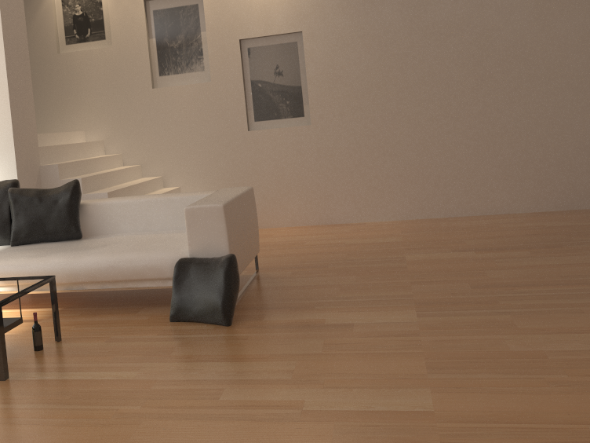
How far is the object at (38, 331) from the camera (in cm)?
435.4
